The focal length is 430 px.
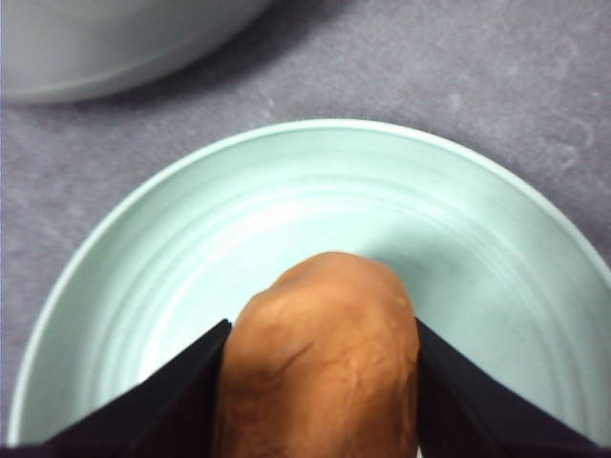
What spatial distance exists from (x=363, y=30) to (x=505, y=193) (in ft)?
0.33

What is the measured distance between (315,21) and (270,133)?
7.2cm

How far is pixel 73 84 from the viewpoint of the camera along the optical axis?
0.16 m

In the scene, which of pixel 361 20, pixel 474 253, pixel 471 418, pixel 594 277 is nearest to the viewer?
pixel 471 418

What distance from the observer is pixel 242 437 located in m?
0.08

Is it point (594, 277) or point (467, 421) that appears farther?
point (594, 277)

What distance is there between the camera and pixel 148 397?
81 mm

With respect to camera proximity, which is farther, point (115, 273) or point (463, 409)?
point (115, 273)

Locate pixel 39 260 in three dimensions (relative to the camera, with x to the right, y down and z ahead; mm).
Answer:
(-114, 14, 181)

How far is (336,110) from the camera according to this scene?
0.605ft

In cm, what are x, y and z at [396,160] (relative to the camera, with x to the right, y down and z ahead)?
(3.0, -2.4, 15.7)

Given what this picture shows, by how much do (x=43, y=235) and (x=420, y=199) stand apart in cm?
15.6

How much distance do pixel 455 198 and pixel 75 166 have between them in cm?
15.9

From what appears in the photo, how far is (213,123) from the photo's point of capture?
18.8cm

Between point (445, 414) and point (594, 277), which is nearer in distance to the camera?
point (445, 414)

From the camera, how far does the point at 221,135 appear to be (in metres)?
0.19

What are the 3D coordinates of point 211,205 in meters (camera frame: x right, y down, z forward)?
(-0.039, -0.009, 0.165)

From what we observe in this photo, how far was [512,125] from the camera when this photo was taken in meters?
0.17

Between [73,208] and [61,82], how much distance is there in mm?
54

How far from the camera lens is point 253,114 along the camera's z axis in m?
0.19

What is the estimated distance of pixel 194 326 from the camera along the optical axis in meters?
0.16

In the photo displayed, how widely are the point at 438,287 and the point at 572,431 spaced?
0.287ft

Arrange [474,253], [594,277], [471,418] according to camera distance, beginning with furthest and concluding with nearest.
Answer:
[474,253], [594,277], [471,418]
